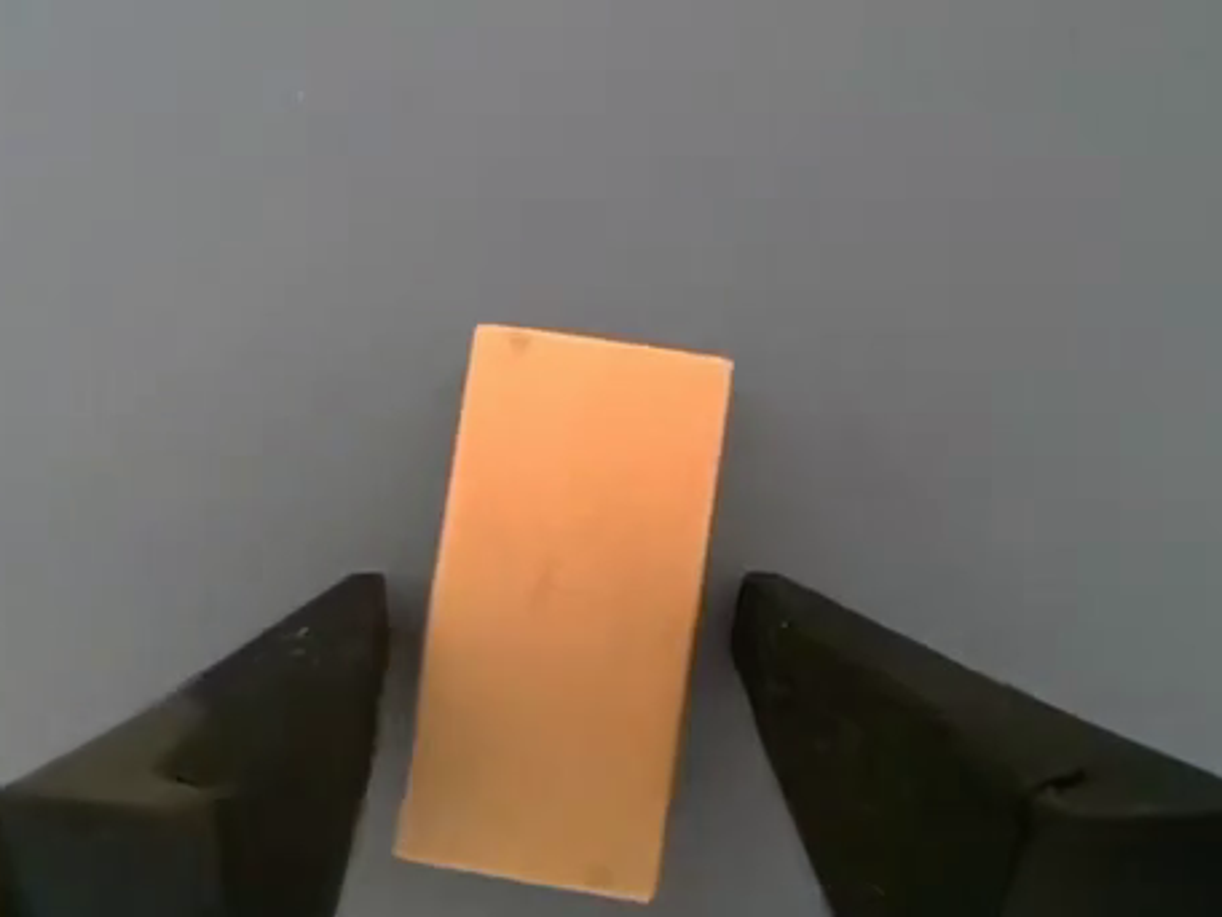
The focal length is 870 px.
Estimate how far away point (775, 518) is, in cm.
10.6
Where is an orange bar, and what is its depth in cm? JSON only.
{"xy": [564, 609], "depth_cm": 9.0}
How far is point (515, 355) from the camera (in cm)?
8.9
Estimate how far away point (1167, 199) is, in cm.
10.5
